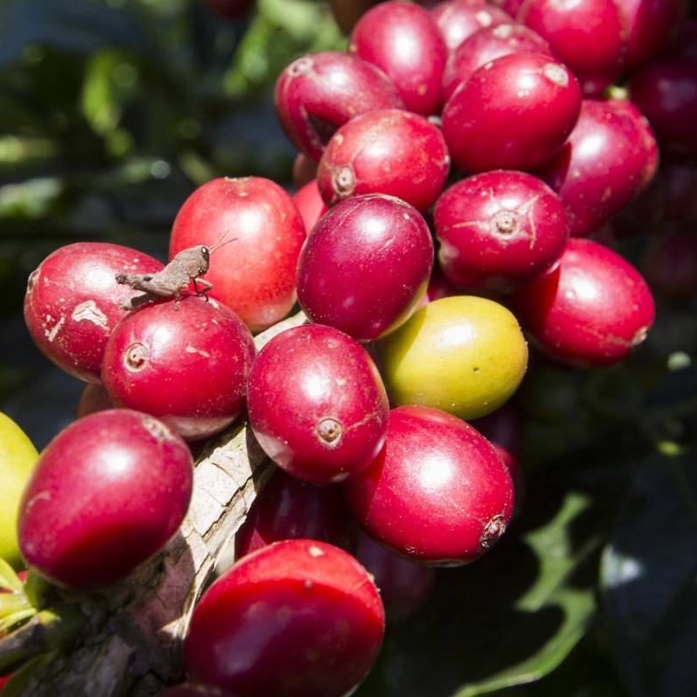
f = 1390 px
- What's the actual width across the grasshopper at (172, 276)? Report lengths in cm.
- 0.3 centimetres.
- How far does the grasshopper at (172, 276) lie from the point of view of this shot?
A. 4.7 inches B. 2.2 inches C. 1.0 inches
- A
